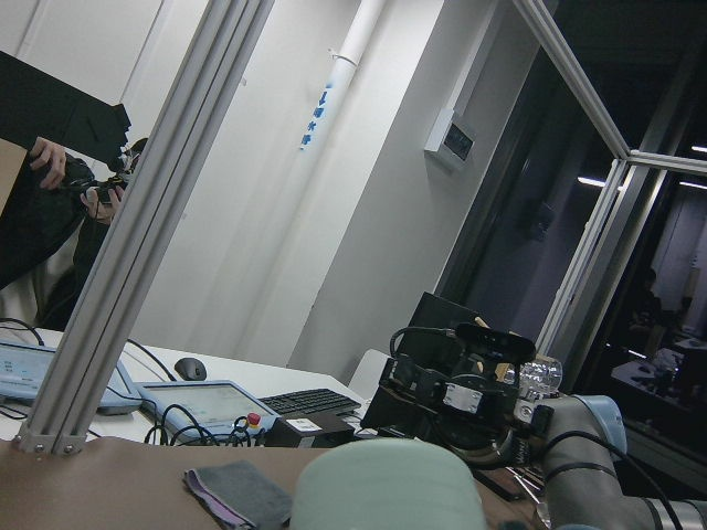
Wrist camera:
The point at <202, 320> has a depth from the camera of 305.8 centimetres.
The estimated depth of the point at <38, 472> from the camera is 55.4 centimetres.
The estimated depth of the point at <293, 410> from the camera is 134.0 centimetres.
